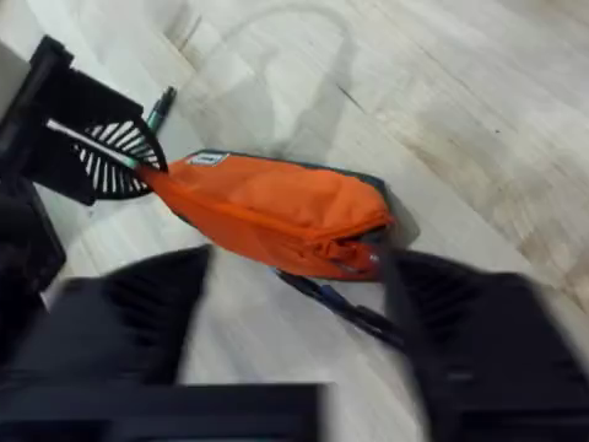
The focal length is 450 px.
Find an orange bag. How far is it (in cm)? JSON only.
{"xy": [292, 214], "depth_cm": 30.7}
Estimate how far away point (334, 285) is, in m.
0.376
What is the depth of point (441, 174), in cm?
34.0
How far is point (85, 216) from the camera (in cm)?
56.3
